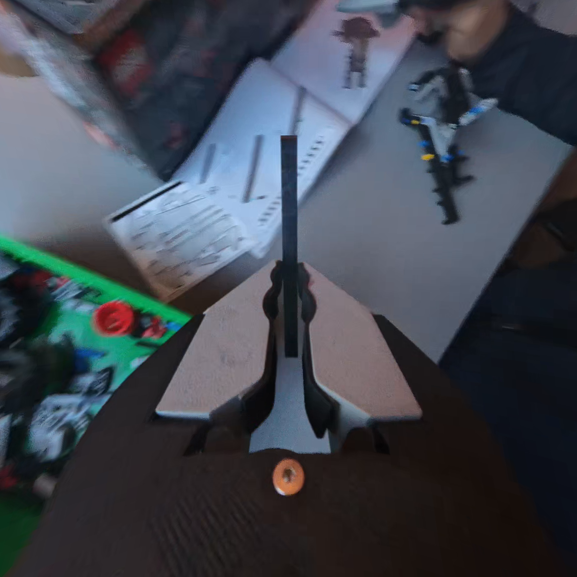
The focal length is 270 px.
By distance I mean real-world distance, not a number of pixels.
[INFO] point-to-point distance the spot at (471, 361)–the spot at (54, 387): 45.1 centimeters.
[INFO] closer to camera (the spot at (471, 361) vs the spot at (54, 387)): The spot at (54, 387).
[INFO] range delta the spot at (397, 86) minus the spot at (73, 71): 16.7 centimeters.
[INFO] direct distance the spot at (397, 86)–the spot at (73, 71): 35.0 centimeters.
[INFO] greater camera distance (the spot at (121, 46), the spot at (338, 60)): The spot at (338, 60).
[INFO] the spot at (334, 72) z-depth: 33.6 centimeters.
